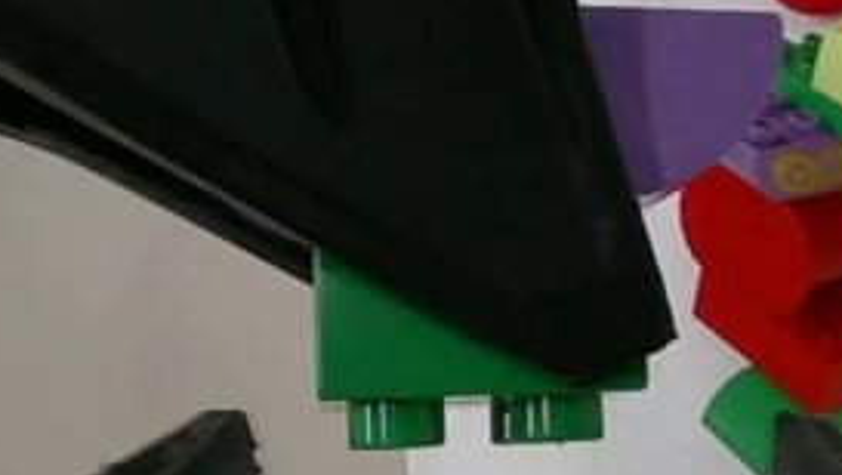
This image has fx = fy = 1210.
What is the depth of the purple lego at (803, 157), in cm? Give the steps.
True span ≈ 2.6 cm
Opposite edges: (775, 197), (826, 127)
Span in the image = √((826 − 775)² + (197 − 127)²) = 87 px
Distance from the camera = focal length × true span / span in the image = 1210 × 2.6 / 87 = 36.2 cm
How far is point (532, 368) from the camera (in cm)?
11.5
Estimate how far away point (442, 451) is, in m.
0.621
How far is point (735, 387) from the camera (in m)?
0.387
